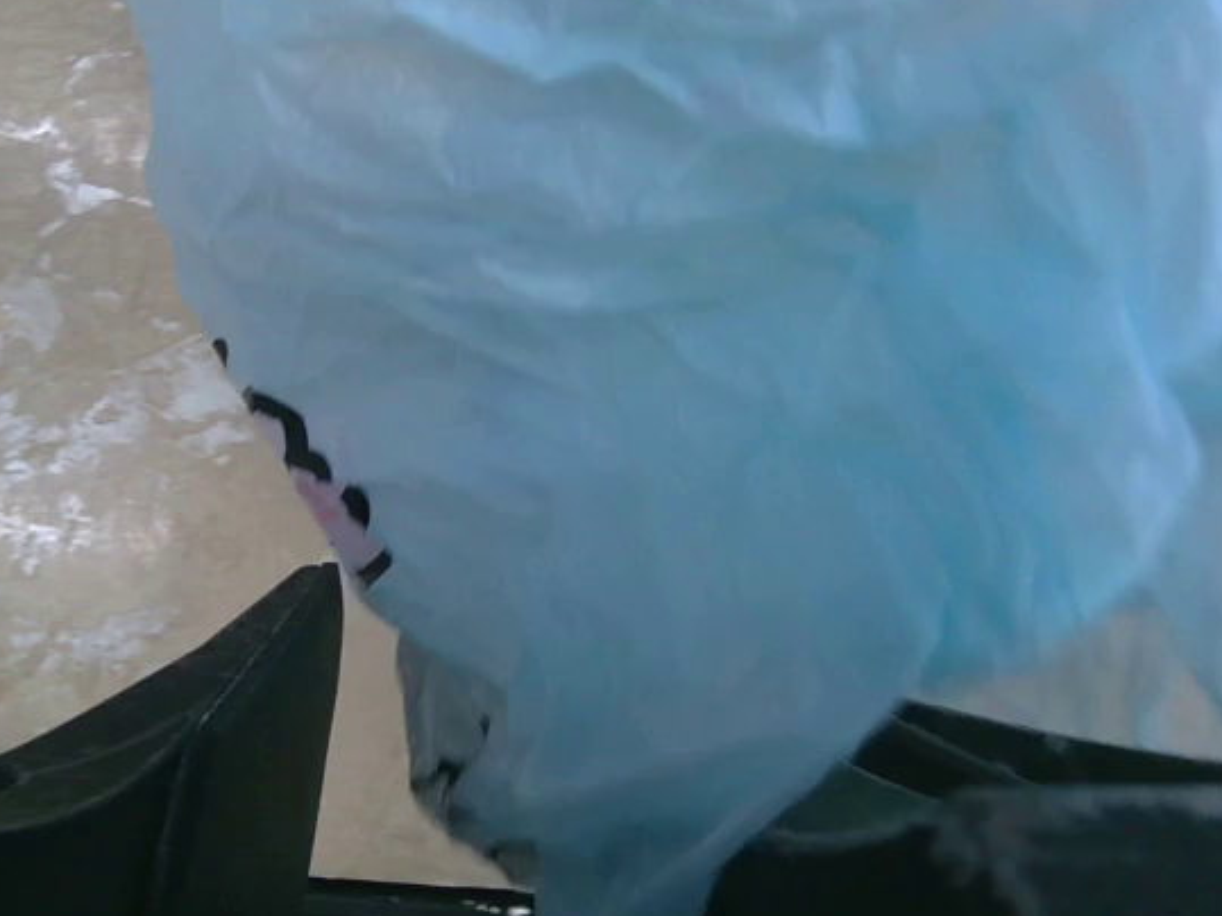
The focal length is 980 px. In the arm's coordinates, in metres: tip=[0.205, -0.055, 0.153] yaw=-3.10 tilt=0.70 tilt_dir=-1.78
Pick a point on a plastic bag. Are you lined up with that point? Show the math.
Plastic bag: at (812, 268)
Spot straight below the gripper: (390, 465)
Gap right in the image ~ 0.119 m
Gap up in the image ~ 0.049 m
Image right, in the arm's axes = (cos(yaw), sin(yaw)) = (cos(-3.10), sin(-3.10)) = (-0.999, -0.042)
Image up, in the arm's axes = (-sin(yaw), cos(yaw)) = (0.042, -0.999)
Move = gap right * image right + gap up * image up = 0.119 * (-0.999, -0.042) + 0.049 * (0.042, -0.999) = (-0.117, -0.054) m
Target = tip + move = (0.205, -0.055) + (-0.117, -0.054) = (0.088, -0.109) m
Distance to move = sqrt((-0.117)**2 + (-0.054)**2) = 0.129 m
Lined up (within 0.02 m)? 0.129 >= 0.02, so no
